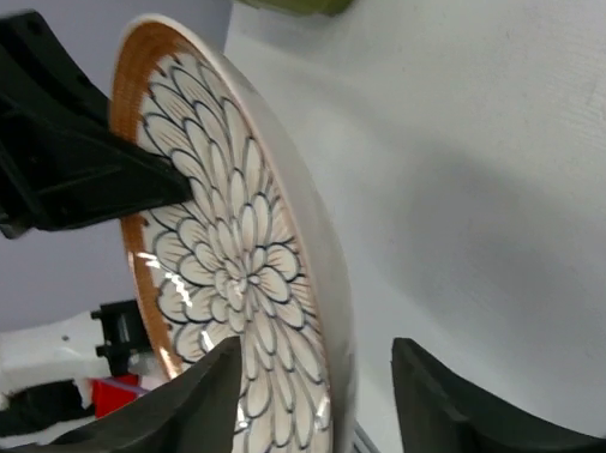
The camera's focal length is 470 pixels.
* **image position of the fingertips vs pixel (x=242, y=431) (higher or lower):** higher
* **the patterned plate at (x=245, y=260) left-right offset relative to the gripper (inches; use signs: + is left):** +1.2
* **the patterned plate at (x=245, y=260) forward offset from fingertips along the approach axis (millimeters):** 62
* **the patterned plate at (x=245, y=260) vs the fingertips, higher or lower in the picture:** higher
